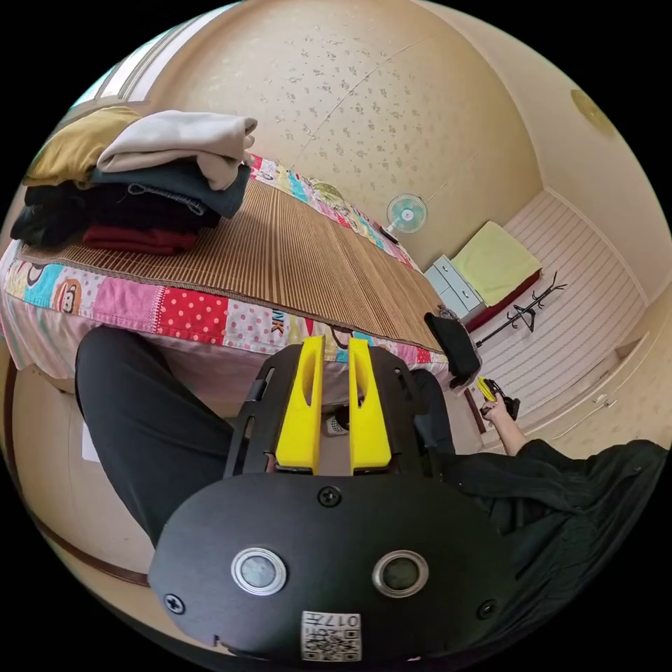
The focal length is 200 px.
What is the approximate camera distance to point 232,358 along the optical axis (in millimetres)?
362

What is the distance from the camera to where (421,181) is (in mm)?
1534

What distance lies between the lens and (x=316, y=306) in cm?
49.3

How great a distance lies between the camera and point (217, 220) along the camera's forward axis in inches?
11.84

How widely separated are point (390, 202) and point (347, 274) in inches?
60.86

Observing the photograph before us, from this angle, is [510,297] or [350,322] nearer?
[350,322]

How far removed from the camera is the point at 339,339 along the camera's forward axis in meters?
0.497

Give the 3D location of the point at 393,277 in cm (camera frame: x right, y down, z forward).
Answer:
(31.3, -37.8, 108.0)

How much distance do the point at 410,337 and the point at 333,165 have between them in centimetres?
168.0

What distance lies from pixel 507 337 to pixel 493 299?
56.1 cm

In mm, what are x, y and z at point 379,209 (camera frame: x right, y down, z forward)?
(420, -1384, 1765)

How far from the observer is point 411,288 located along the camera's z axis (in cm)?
117.5

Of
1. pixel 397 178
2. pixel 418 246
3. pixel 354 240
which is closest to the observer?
pixel 354 240

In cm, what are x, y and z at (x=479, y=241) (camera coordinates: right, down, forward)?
(188.0, -136.4, 207.4)

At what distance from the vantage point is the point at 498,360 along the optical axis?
2.168 metres

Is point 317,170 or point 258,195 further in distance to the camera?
point 317,170

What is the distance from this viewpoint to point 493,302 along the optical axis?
1995mm

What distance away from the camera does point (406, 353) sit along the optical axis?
0.680 meters

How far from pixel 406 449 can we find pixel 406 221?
2.096 m

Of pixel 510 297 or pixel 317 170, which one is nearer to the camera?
pixel 317 170

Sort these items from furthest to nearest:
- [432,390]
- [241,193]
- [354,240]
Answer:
[354,240], [432,390], [241,193]

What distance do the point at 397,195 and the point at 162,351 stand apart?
2.244 metres

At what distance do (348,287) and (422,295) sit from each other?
76.9 centimetres
